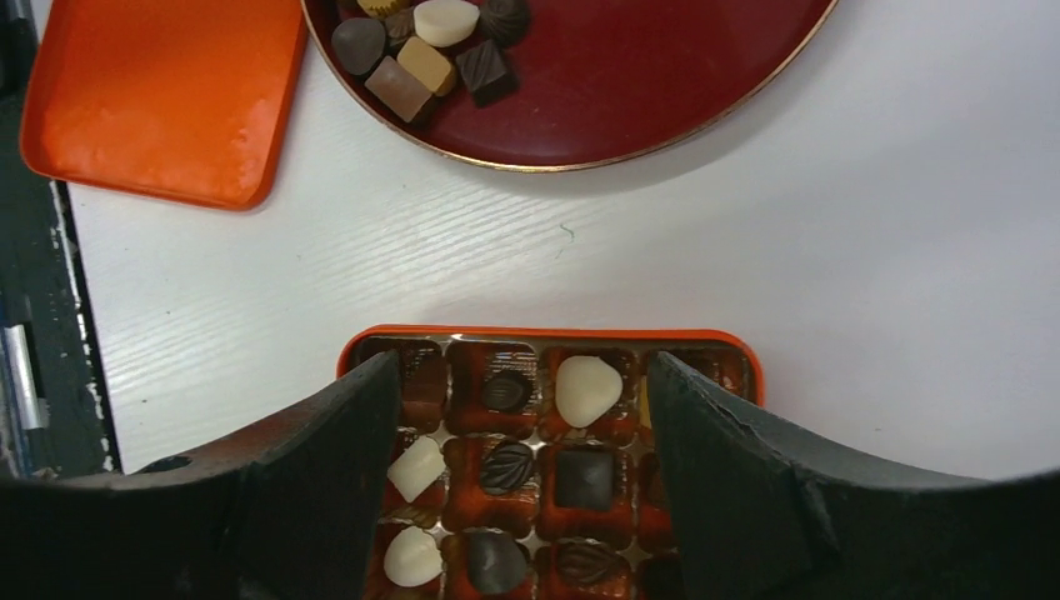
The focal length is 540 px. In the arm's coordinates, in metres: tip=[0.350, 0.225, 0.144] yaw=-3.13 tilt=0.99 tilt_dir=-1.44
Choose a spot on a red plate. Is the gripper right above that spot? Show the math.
Red plate: at (634, 68)
Going straight down, the gripper lands at: (561, 357)
Offset right in the picture ≈ 0.035 m
Offset up in the picture ≈ 0.150 m
Picture right, in the arm's axes = (cos(yaw), sin(yaw)) = (cos(-3.13), sin(-3.13)) = (-1.000, -0.012)
Picture up, in the arm's axes = (-sin(yaw), cos(yaw)) = (0.012, -1.000)
Move = offset right × picture right + offset up × picture up = 0.035 × (-1.000, -0.012) + 0.150 × (0.012, -1.000) = (-0.033, -0.150) m
Target = tip + move = (0.350, 0.225) + (-0.033, -0.150) = (0.317, 0.075) m
Distance to move = √((-0.033)² + (-0.150)²) = 0.154 m
Lined up (within 0.02 m)? 0.154 ≥ 0.02, so no
